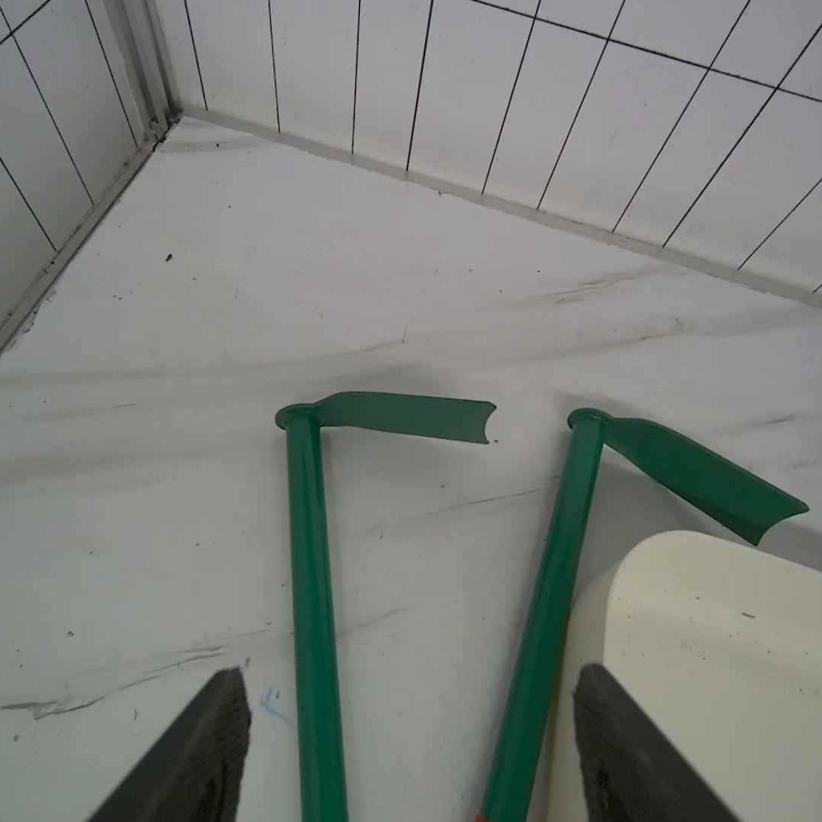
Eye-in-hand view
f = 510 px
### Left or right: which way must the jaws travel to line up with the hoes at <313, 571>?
Left, no doubt.

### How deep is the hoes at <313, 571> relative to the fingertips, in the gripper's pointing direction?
The hoes at <313, 571> is 15.0 centimeters ahead.

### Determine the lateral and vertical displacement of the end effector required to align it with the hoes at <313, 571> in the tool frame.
Move the gripper 4.1 centimeters to the left and 12.0 centimeters down.

